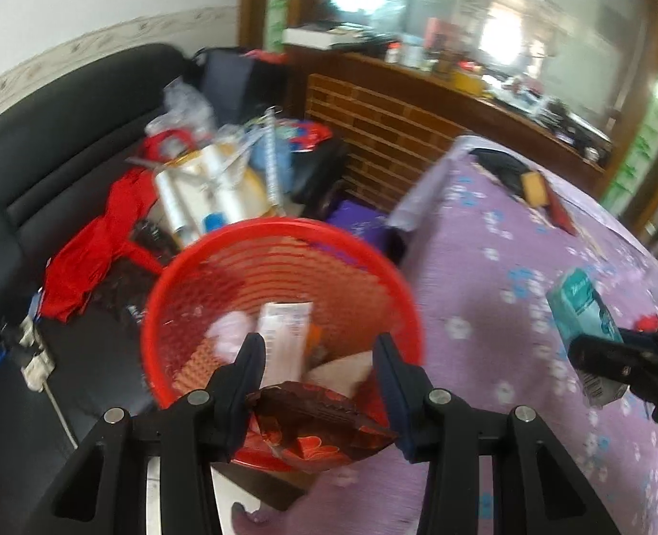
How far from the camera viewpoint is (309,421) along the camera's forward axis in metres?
0.090

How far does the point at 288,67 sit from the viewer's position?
93.4 centimetres

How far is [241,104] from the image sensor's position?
33.12 inches

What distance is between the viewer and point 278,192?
740 millimetres

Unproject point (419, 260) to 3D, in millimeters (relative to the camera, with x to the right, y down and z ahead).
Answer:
(106, -8, 336)

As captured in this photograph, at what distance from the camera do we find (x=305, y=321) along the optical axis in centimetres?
30.4

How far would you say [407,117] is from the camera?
83.0cm

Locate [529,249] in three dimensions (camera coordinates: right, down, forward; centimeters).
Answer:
(29.8, -2.5, 36.4)

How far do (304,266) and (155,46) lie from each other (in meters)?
1.041

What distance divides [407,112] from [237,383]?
37.20 inches

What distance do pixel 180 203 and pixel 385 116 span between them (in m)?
0.685

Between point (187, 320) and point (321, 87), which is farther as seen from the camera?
point (321, 87)

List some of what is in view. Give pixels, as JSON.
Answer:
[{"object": "red mesh basket", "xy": [281, 308]}]

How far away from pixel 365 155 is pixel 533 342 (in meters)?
0.894

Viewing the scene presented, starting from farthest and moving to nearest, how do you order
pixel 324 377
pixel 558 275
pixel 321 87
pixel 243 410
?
pixel 321 87, pixel 558 275, pixel 324 377, pixel 243 410

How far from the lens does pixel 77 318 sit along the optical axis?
0.500m

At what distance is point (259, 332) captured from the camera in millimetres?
285

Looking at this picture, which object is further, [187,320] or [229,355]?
[229,355]
